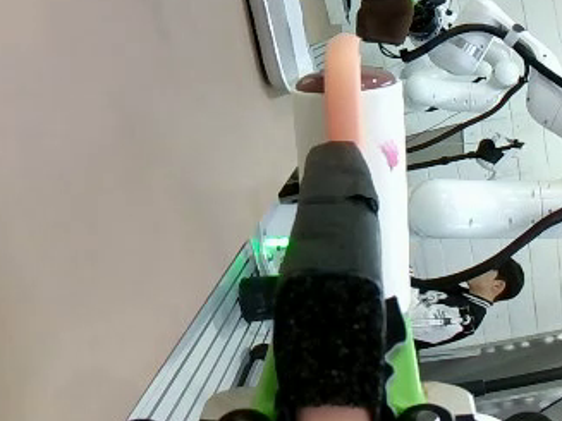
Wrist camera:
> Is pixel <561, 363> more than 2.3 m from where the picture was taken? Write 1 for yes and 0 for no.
1
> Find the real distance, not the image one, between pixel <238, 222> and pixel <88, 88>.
approximately 0.300 m
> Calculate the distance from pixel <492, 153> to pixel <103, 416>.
approximately 2.635 m
